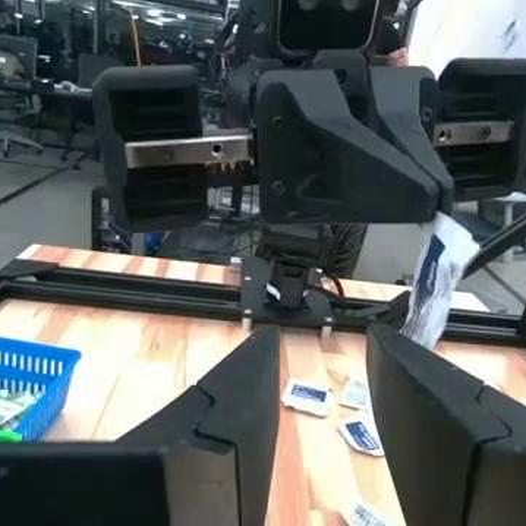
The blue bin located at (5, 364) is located 412 mm from the end effector's fingertips.
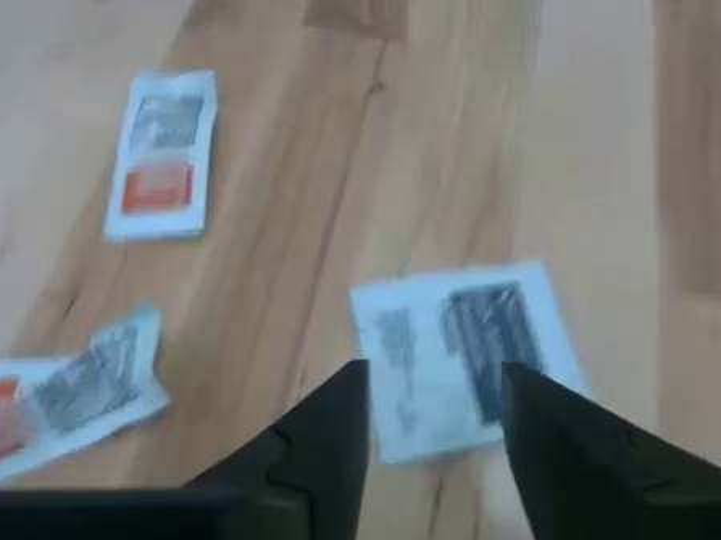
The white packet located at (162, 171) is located 114 mm from the end effector's fingertips.
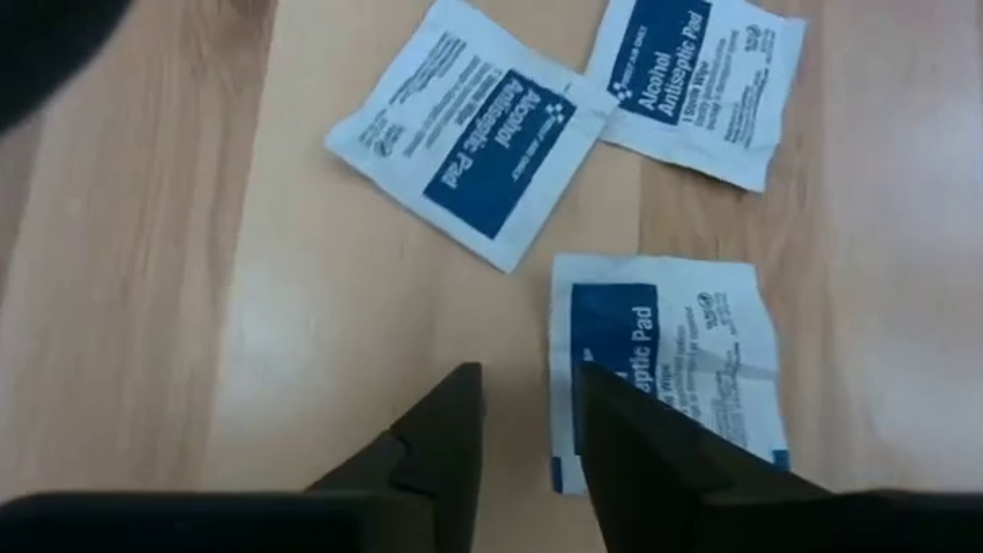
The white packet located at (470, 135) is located 57 mm from the end effector's fingertips.
